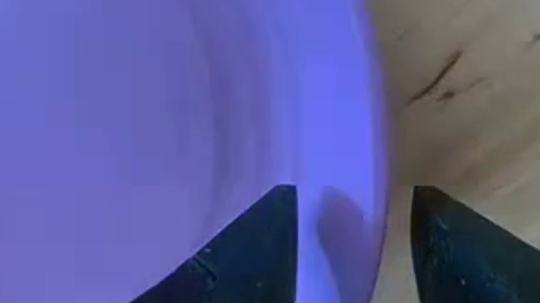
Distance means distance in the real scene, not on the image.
The vector from the spot at pixel (439,208) to the spot at pixel (194,210) has a length of 0.057 meters.
The camera sees the spot at pixel (239,244) at a depth of 0.080 meters.
For the spot at pixel (82,8) versus the spot at pixel (439,208), closer to the camera is the spot at pixel (439,208).
From the viewpoint of this photo, the spot at pixel (437,220) is 0.089 meters away.
From the viewpoint of this photo, the spot at pixel (479,161) is 0.112 meters away.
The spot at pixel (286,197) lies at a distance from the spot at pixel (437,220) of about 0.025 meters.
